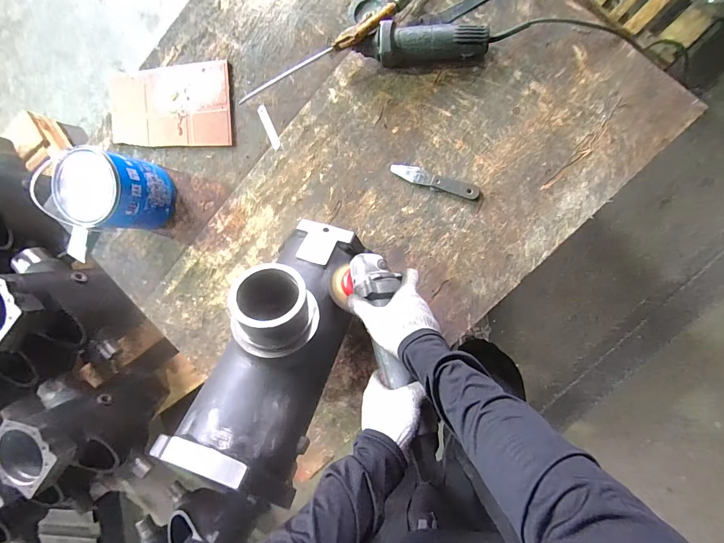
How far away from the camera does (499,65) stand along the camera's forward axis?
0.71m

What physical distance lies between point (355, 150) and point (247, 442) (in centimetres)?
57.6

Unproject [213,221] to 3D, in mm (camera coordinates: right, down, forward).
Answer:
(-338, -114, 826)

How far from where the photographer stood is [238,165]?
0.81 meters

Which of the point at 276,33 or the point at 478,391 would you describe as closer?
the point at 478,391

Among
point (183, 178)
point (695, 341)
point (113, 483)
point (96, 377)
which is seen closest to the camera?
point (183, 178)

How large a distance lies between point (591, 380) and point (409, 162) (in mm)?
989

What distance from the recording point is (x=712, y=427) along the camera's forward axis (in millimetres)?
1123

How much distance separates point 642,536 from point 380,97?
75.0 cm

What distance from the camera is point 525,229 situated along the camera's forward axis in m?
0.72

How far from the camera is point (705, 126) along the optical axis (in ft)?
3.63

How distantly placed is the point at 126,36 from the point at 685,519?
248.4 centimetres

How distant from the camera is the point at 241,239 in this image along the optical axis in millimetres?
822

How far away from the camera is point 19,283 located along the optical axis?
923 millimetres

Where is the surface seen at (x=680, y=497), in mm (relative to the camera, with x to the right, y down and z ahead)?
(1025, 728, 1168)

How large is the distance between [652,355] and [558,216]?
2.603 feet

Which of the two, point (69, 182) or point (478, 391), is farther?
point (69, 182)

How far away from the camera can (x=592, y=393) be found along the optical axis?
1.18 metres

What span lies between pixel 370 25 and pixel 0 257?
123.6cm

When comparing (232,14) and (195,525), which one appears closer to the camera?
(232,14)

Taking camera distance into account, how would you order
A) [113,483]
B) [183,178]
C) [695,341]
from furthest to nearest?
[113,483], [695,341], [183,178]

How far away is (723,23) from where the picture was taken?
41.55 inches

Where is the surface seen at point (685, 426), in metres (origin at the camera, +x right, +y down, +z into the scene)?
(1.021, 0.488, 1.145)
